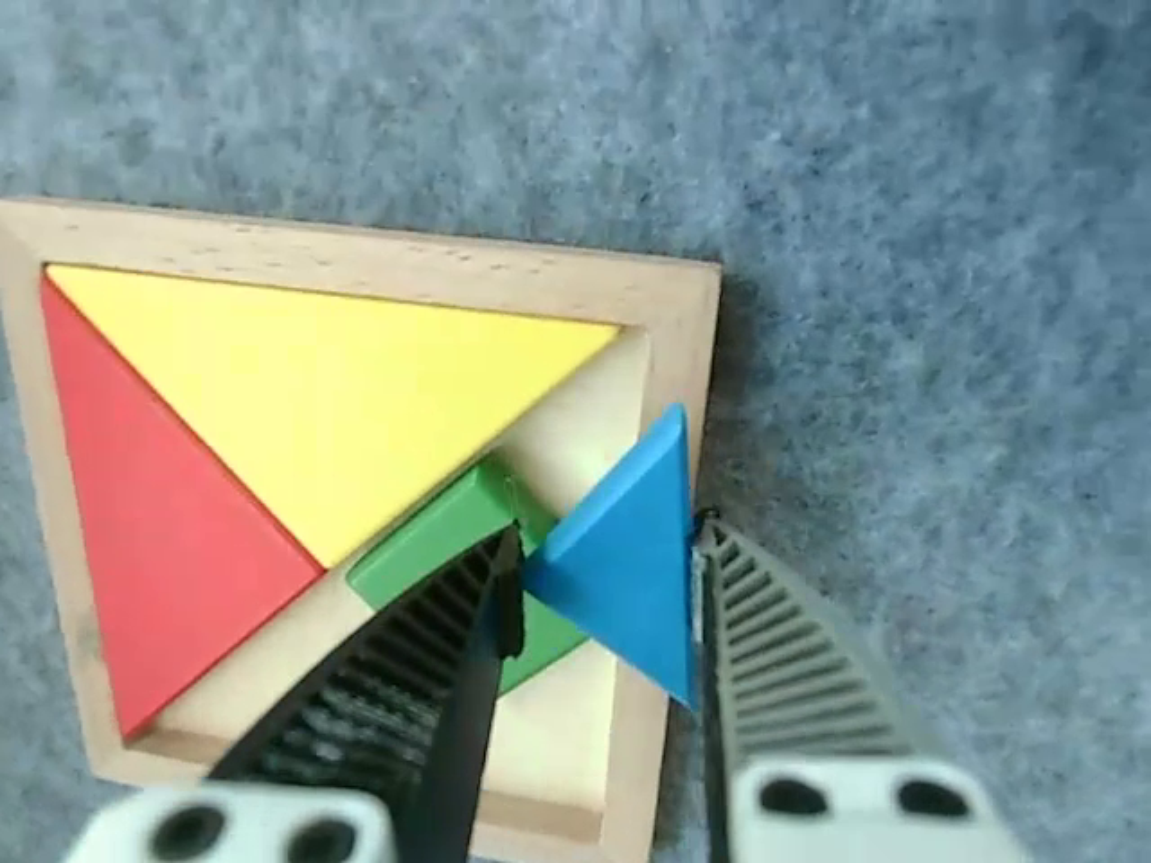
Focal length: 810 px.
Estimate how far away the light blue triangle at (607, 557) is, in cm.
11.6
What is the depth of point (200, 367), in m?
0.135
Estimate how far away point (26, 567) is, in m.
0.171
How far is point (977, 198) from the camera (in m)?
0.113
